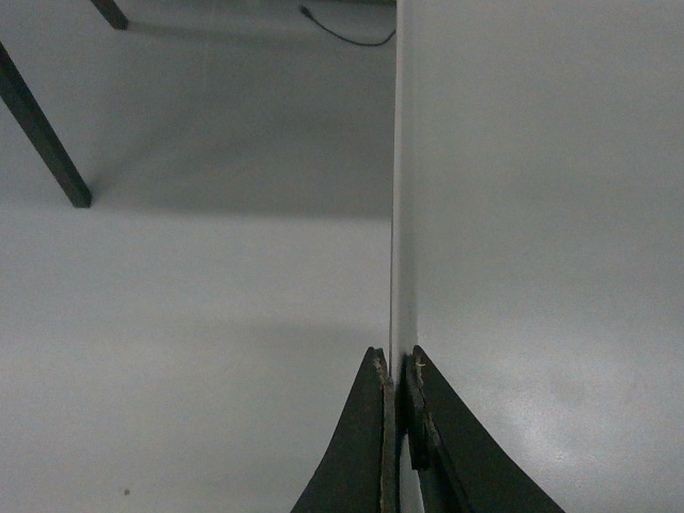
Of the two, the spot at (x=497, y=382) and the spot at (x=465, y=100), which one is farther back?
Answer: The spot at (x=465, y=100).
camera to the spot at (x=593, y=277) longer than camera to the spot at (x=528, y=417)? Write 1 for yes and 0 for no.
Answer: 1
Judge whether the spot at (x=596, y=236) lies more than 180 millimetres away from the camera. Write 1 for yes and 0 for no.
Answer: 0
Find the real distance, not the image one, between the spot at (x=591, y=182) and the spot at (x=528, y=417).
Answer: 79 millimetres.
